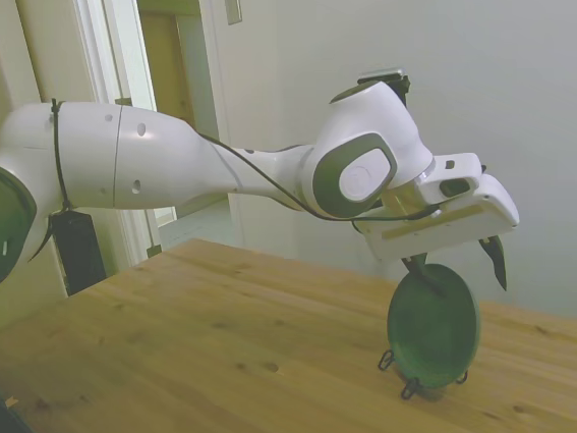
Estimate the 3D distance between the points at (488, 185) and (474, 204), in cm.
3.3
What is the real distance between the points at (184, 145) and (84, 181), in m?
0.101
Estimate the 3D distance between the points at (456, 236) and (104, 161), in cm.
44.7
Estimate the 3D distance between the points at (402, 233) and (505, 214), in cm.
12.7
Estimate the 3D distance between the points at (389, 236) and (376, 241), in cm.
2.2
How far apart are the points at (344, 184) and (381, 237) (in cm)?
17.4
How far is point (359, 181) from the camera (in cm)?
45.4
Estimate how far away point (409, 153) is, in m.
0.489
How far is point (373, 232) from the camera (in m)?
0.584
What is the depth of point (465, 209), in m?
0.508
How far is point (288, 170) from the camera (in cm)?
52.2
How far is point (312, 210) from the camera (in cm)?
49.7
